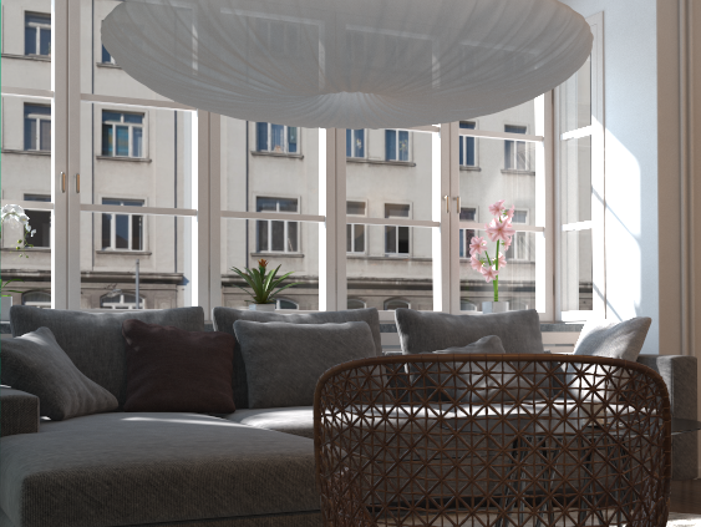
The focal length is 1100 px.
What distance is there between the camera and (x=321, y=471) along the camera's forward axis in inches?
83.7

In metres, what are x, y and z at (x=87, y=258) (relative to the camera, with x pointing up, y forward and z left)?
(0.22, 58.67, 13.69)

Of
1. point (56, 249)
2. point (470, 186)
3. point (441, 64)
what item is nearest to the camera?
point (441, 64)

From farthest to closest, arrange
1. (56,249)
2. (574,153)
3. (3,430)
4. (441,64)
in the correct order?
(574,153), (56,249), (3,430), (441,64)

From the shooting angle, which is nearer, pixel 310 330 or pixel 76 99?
pixel 310 330

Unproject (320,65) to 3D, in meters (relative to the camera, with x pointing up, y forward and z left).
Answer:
(0.52, 2.95, 0.08)

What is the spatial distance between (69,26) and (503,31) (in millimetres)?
3112

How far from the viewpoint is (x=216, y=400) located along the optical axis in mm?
4611

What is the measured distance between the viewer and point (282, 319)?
5.12m

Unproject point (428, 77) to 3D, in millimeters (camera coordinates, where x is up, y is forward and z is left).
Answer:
(510, 3052, -217)

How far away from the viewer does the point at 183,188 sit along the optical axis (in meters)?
58.8

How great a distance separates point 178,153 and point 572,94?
30.6 meters

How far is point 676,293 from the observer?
18.3 feet

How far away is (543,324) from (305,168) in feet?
166

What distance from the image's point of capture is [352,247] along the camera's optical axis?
183 feet

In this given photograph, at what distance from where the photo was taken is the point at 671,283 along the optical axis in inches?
220

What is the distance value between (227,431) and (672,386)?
2244 millimetres

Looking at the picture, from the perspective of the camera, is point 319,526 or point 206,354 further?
point 206,354

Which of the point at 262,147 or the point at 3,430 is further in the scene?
the point at 262,147

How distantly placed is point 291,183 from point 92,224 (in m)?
11.0

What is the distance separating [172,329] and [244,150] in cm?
5235

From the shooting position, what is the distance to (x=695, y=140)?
5694 millimetres

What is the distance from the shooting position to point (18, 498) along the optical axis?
2811mm
